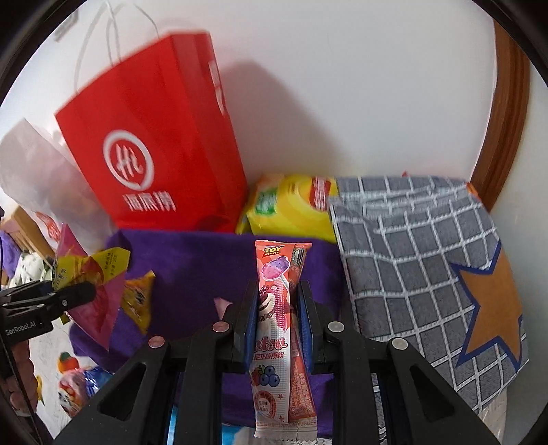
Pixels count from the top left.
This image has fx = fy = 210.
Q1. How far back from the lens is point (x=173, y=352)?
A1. roughly 6.7 centimetres

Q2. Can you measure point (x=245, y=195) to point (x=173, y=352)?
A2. roughly 27.8 centimetres

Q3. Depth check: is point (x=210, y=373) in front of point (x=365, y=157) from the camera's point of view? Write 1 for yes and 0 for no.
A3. 1

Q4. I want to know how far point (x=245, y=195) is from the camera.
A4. roughly 32.4 centimetres

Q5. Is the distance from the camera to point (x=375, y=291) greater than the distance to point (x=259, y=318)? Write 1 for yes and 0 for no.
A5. 1

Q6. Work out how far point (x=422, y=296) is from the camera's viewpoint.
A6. roughly 18.6 centimetres

